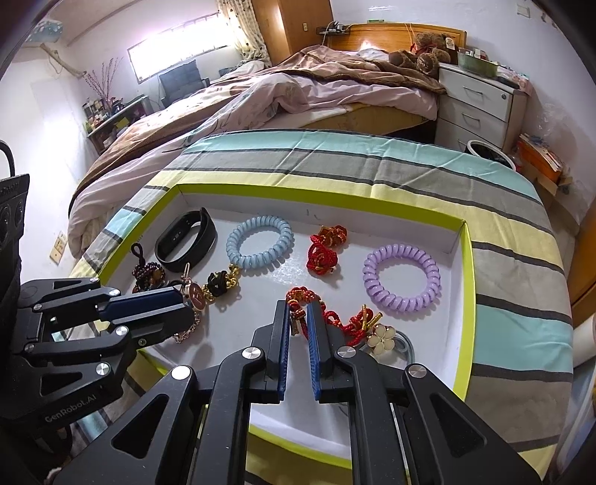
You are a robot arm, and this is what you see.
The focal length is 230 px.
Q1. the depth at the spot at pixel column 261, row 135? (Unit: centimetres)
A1. The range from the camera to the spot at pixel column 261, row 135 is 32.8 cm.

Q2. Estimate the distance from the camera to the spot at pixel column 352, row 296. (Unit: centimetres)
A2. The spot at pixel column 352, row 296 has a depth from the camera of 14.0 cm.

Q3. Work out how far the spot at pixel column 191, row 304 is from the camera's viewpoint. (Unit: centimetres)
A3. The spot at pixel column 191, row 304 appears at a camera distance of 13.7 cm.

Q4. How much more distant from the viewpoint is the spot at pixel column 428, row 119 than the spot at pixel column 169, row 319? (Unit: centimetres)
A4. Taking the spot at pixel column 169, row 319 as the reference, the spot at pixel column 428, row 119 is farther away by 73.4 cm.

